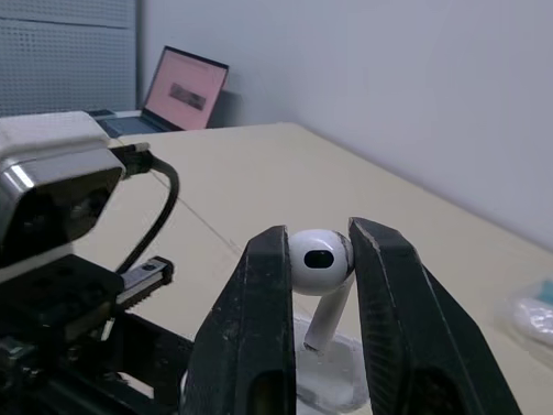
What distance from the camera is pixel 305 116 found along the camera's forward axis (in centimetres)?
89.1

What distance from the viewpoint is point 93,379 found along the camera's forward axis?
0.14m

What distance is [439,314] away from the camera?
0.217 ft

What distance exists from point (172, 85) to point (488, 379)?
1179 mm

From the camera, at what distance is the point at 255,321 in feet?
0.22

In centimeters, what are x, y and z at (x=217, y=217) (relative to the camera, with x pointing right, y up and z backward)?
(-7.0, -1.1, -50.9)

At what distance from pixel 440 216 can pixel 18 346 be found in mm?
578

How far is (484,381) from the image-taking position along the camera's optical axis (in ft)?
0.19

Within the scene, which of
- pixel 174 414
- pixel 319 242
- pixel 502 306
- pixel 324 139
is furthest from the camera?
pixel 324 139

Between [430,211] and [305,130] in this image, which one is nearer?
[430,211]

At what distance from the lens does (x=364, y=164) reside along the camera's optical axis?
751 mm

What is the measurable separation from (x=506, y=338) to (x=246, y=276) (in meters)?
0.42

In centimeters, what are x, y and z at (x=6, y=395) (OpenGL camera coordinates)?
(-8.7, -6.1, -14.1)

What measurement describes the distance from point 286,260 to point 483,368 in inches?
1.43

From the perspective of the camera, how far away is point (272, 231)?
92mm

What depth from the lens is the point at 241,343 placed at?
0.207ft

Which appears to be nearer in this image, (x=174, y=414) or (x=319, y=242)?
(x=319, y=242)

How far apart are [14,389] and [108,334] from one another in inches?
1.50

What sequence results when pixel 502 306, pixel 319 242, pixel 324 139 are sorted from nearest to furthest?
1. pixel 319 242
2. pixel 502 306
3. pixel 324 139

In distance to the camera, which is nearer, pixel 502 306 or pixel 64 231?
pixel 64 231

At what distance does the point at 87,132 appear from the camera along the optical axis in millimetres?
141

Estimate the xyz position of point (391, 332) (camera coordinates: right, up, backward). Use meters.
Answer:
(0.018, -0.019, -0.067)
